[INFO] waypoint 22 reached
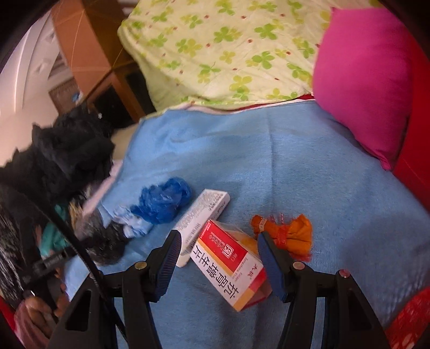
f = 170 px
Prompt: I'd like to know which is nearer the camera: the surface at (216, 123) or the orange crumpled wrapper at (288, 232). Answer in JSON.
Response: {"answer": "orange crumpled wrapper at (288, 232)"}

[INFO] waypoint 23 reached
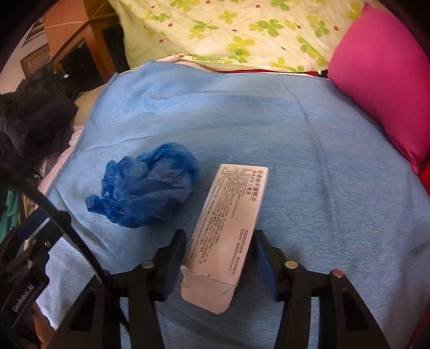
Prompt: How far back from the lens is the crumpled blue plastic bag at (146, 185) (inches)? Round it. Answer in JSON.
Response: {"answer_in": 4}

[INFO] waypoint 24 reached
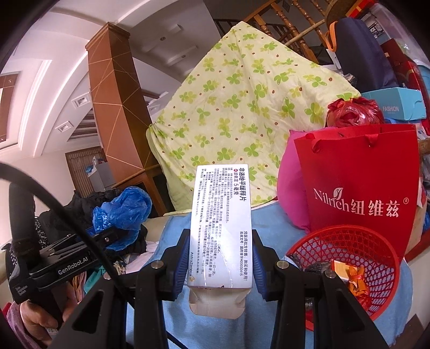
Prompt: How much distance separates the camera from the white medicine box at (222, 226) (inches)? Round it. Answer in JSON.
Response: {"answer_in": 4}

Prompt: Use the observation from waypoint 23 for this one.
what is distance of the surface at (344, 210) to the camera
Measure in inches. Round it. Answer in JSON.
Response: {"answer_in": 5}

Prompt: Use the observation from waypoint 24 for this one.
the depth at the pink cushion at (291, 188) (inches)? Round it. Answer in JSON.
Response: {"answer_in": 22}

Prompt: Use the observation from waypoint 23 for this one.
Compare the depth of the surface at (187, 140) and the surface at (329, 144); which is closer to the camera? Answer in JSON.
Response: {"answer": "surface at (329, 144)"}

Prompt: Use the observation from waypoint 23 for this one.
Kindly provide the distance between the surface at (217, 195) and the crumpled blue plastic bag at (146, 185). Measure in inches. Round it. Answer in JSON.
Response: {"answer_in": 2}

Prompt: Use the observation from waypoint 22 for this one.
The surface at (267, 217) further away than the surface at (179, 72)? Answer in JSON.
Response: {"answer": false}

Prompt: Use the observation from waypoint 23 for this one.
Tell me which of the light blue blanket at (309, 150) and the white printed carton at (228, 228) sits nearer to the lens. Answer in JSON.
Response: {"answer": "white printed carton"}

